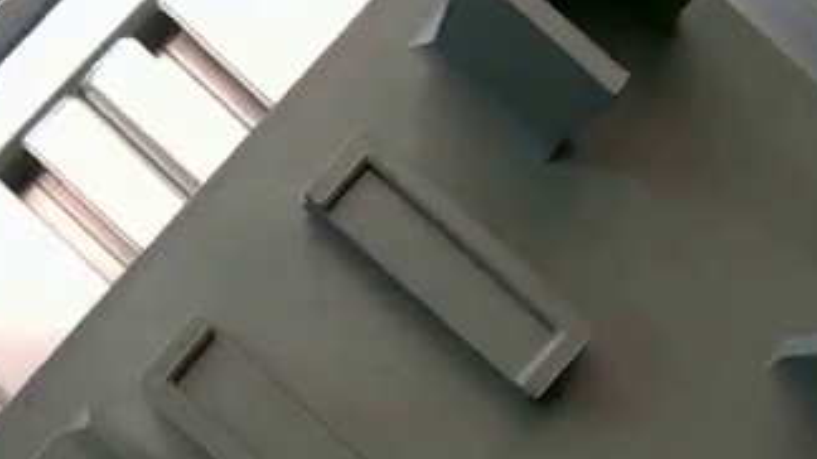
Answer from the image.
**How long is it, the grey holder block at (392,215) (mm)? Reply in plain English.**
57 millimeters, roughly.

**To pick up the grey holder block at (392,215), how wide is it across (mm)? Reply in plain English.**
Roughly 18 millimeters.

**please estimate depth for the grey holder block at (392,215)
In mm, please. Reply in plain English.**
About 187 millimeters from the camera.

